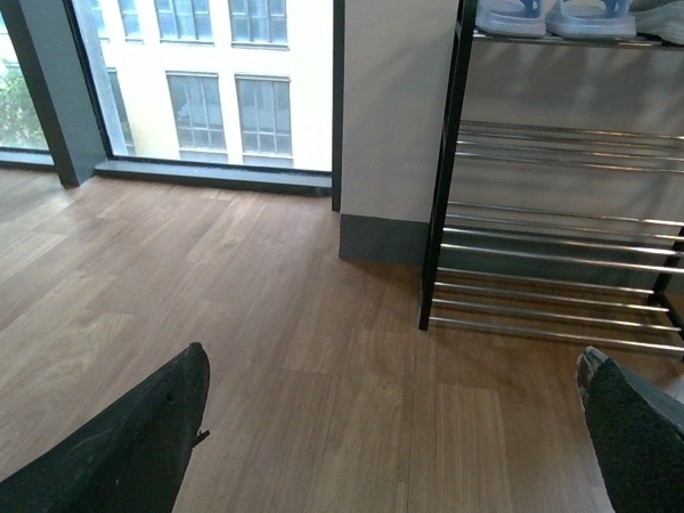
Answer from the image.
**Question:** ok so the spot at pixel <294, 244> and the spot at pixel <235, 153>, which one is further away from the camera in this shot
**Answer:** The spot at pixel <235, 153>.

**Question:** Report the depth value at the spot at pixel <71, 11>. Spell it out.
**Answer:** One hundred twenty-six centimetres.

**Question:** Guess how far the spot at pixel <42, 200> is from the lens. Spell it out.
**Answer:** One hundred thirty-eight centimetres.

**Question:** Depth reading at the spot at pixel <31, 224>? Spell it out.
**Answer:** One hundred twenty-six centimetres.

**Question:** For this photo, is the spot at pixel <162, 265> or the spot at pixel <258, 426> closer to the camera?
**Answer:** The spot at pixel <258, 426>.

